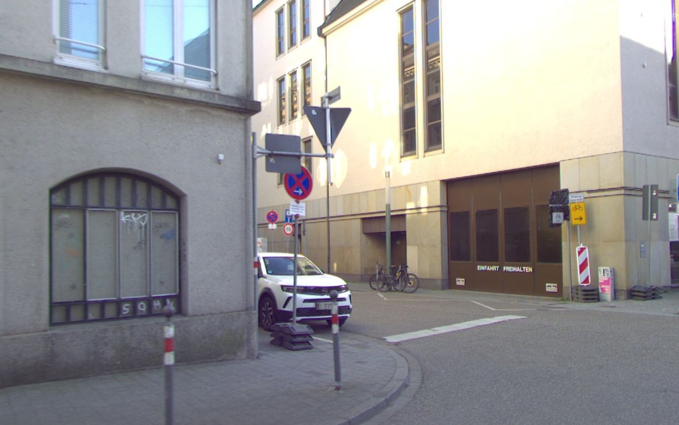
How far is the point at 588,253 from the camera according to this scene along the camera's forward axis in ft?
48.6

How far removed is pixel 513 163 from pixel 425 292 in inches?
205

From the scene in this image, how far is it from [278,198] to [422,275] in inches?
474

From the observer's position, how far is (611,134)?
14.8 meters

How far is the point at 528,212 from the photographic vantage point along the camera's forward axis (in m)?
17.5

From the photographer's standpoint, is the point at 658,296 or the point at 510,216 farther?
the point at 510,216

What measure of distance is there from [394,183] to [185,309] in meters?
15.9

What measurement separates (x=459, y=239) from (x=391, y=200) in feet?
12.3

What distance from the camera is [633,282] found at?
14380 mm

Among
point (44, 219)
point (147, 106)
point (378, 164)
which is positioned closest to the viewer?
point (44, 219)

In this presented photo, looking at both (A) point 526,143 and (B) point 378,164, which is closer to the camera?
(A) point 526,143

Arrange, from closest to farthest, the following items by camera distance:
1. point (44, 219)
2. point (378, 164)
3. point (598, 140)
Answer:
point (44, 219), point (598, 140), point (378, 164)

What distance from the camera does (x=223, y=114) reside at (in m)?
7.28

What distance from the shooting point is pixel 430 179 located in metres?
20.3

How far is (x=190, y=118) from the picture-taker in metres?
6.96

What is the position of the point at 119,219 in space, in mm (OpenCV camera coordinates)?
(-2834, 90, 6359)

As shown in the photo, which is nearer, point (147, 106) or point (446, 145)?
point (147, 106)

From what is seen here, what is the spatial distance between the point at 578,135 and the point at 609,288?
14.4 feet

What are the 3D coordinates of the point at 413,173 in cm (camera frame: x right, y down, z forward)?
(302, -152, 2104)

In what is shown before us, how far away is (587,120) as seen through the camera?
15.4 m

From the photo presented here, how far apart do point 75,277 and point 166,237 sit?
4.12 feet

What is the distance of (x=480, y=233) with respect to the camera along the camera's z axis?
2167 centimetres

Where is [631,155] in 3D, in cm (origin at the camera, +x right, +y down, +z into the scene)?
(808, -152, 1466)
